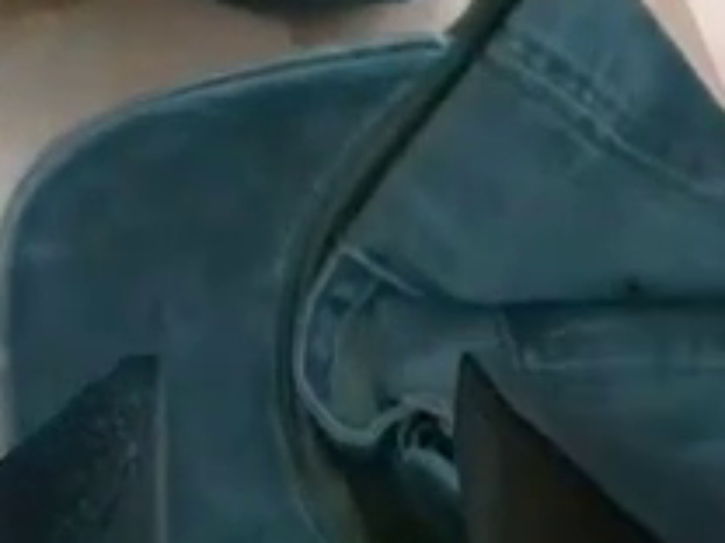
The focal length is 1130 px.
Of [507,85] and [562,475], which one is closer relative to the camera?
[562,475]

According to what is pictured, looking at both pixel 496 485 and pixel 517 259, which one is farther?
pixel 517 259

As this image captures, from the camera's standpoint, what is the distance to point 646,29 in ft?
0.99

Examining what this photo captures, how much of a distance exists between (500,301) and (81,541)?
0.25 metres

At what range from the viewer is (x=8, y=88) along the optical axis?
330 millimetres

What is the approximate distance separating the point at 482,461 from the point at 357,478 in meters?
0.19

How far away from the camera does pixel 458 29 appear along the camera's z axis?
0.922ft

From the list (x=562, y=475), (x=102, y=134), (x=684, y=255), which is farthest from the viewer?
(x=684, y=255)

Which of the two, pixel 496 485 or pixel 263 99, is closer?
pixel 496 485

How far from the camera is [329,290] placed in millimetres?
294

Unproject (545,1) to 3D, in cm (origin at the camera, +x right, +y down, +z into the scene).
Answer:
(4.4, -6.6, 28.1)

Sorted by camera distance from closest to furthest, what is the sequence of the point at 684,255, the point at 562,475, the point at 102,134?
the point at 562,475
the point at 102,134
the point at 684,255

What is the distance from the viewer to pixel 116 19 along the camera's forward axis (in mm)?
342

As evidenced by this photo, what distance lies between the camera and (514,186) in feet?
0.98

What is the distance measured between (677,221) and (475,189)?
6.0cm

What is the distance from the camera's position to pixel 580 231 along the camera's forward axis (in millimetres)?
310

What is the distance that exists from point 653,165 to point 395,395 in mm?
95

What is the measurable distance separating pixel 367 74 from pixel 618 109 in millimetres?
70

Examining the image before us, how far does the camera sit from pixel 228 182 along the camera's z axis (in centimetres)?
28.8

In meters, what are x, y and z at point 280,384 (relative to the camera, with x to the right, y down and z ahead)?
(-0.022, 0.029, 0.293)

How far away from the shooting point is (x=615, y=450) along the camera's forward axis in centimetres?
8.6

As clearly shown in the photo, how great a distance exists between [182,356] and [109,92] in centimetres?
8.9

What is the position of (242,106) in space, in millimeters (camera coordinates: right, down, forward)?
(-30, -41, 280)
